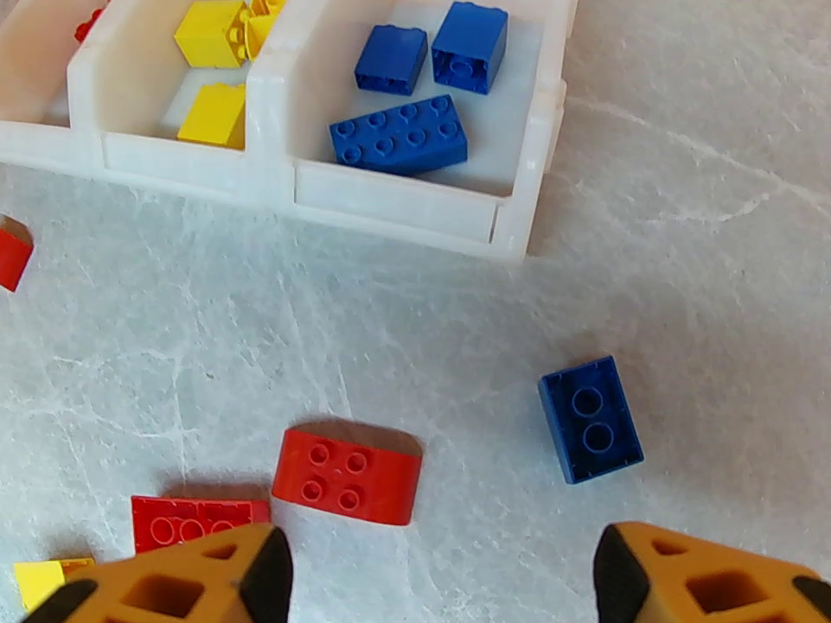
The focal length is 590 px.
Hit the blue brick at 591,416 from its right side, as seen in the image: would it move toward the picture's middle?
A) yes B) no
A)
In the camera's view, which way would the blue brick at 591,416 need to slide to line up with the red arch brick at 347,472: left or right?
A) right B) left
B)
